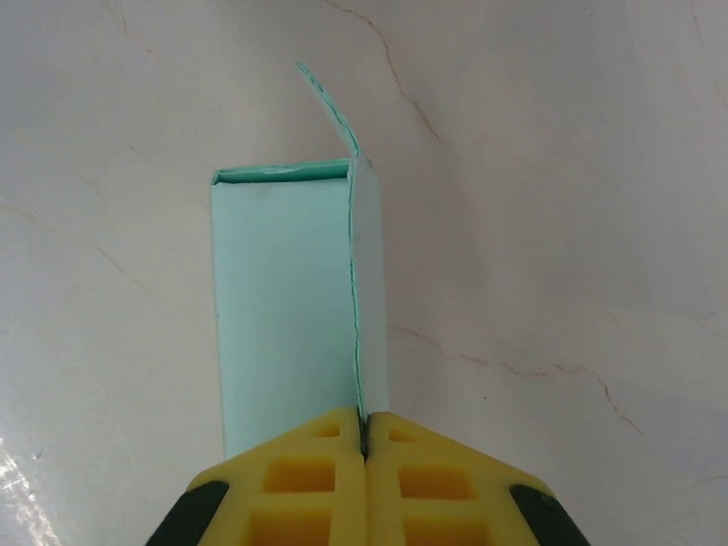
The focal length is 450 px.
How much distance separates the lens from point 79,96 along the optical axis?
0.604 ft

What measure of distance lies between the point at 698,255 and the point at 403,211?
8.76 inches

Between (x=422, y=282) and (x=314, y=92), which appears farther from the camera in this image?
(x=422, y=282)

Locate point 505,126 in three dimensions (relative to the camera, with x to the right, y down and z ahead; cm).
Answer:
(8.1, -8.2, 25.0)

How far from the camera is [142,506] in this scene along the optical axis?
0.654ft

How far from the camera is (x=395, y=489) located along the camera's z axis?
6.3cm

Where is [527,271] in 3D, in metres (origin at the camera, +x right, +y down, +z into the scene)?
(0.096, -0.001, 0.259)

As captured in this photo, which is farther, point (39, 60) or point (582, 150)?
point (582, 150)

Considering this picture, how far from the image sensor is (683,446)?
1.007 ft

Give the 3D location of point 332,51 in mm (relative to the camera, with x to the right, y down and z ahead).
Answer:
(-14, -108, 217)

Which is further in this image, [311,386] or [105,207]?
[105,207]

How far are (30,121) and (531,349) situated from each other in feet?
0.888

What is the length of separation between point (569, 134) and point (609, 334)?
127 millimetres

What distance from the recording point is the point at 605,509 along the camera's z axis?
287 mm

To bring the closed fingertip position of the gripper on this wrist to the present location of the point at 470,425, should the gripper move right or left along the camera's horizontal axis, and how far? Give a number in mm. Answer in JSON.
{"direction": "right", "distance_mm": 60}

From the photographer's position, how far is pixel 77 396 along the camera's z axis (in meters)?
0.189

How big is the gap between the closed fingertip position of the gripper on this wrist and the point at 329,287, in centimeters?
3.5

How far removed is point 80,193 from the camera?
7.32 inches

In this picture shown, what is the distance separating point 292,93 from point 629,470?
0.311m

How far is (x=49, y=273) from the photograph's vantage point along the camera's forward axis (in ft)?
0.603

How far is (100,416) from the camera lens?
0.631 ft

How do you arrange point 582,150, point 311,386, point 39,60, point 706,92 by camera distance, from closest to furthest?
point 311,386, point 39,60, point 582,150, point 706,92

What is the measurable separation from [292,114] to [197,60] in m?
0.047

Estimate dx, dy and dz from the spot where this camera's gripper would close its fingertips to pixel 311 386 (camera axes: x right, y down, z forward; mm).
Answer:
(-14, -6, 14)

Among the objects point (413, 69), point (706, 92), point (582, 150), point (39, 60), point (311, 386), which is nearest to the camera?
point (311, 386)

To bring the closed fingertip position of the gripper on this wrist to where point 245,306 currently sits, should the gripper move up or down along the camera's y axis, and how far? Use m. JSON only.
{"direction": "up", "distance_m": 0.025}

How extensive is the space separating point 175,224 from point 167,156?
0.030 meters
